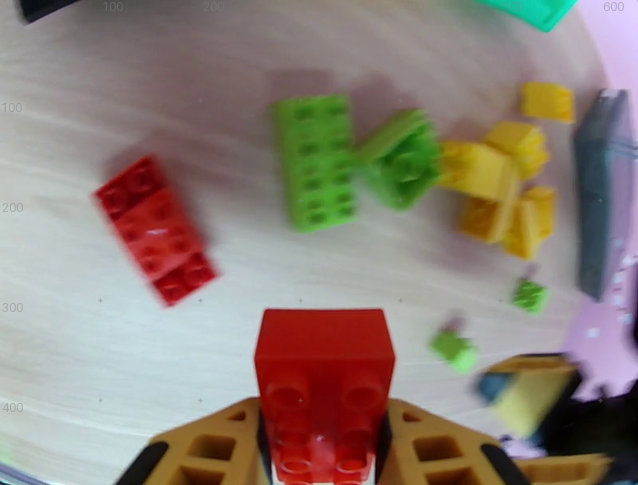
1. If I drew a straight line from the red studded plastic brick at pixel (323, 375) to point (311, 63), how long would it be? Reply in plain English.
Roughly 147 millimetres.
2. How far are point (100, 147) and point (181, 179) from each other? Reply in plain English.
I get 44 millimetres.
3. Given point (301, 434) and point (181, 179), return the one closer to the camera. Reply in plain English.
Point (301, 434) is in front.
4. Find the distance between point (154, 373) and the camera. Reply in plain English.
Depth: 164 millimetres.
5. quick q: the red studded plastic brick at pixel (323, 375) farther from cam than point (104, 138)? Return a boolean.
False
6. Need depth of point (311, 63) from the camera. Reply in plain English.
Estimated at 152 millimetres.
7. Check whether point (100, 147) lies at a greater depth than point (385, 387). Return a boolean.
True
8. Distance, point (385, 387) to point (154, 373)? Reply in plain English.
Roughly 150 millimetres.
